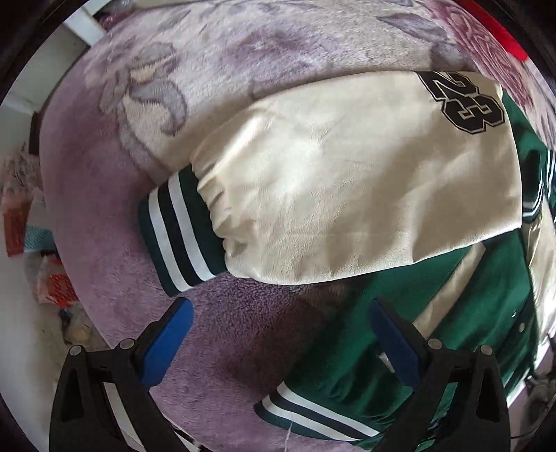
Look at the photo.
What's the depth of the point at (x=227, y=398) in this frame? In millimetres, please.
178
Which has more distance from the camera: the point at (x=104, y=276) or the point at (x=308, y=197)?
point at (x=104, y=276)
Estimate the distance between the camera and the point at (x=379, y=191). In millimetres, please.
154
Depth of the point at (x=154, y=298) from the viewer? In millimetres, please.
178
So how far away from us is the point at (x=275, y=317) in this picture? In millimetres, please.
171
